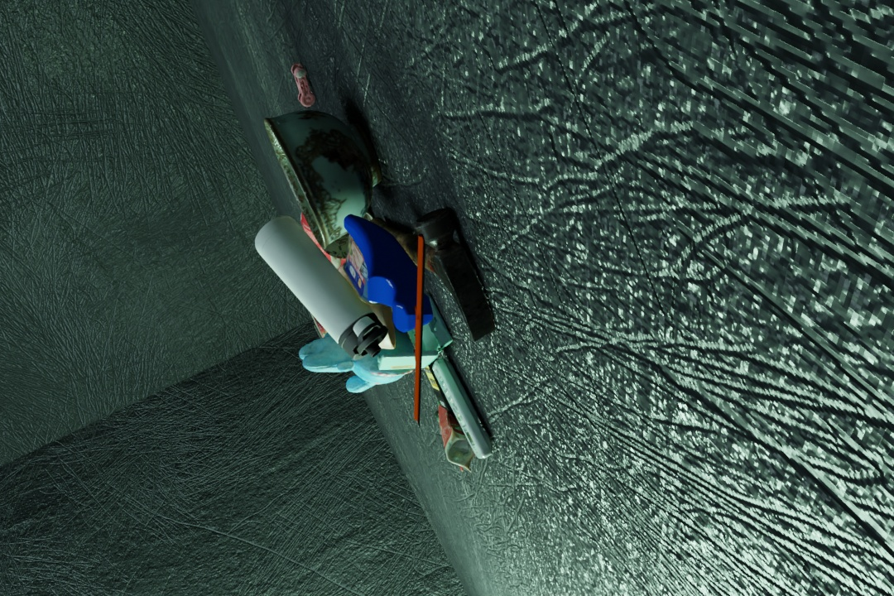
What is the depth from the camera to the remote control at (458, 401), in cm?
95.5
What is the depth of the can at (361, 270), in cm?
97.8
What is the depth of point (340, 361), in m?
1.136
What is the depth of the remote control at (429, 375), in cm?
109.9
